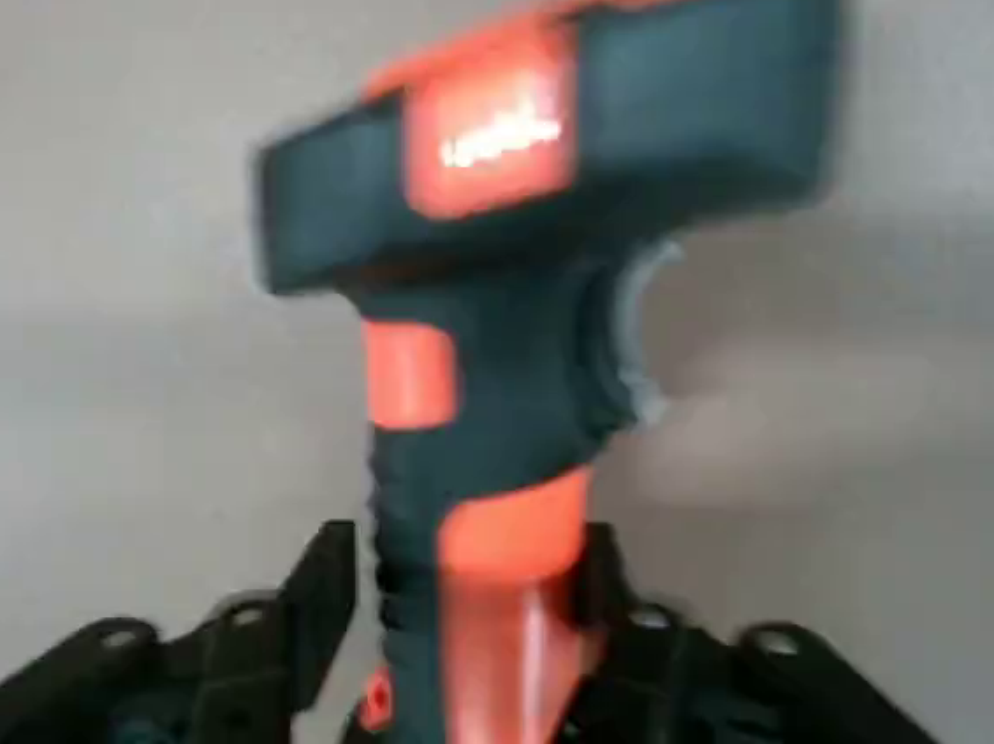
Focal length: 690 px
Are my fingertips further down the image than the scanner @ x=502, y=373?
Yes.
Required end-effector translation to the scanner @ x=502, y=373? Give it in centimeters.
0.8 centimetres to the right, 4.6 centimetres up, 2.1 centimetres back.
